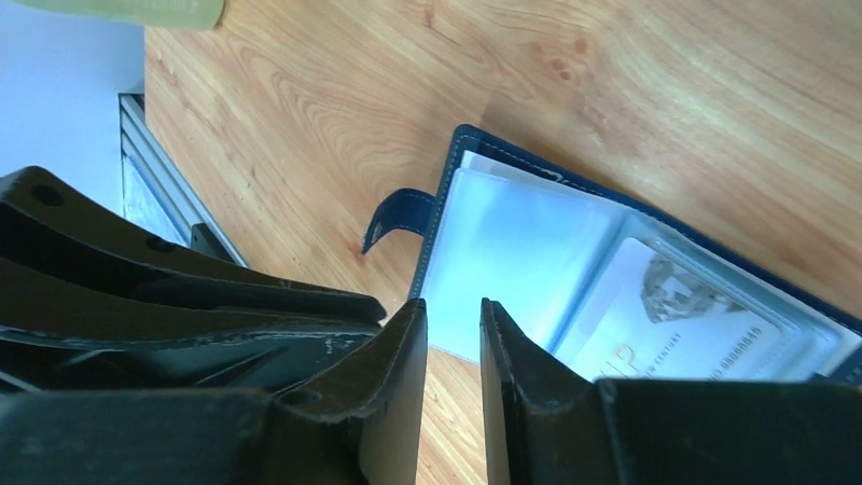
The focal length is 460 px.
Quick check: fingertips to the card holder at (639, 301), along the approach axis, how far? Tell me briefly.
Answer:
Still 10 mm.
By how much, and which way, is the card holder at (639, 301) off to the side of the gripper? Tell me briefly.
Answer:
Best guess: 72 mm right.
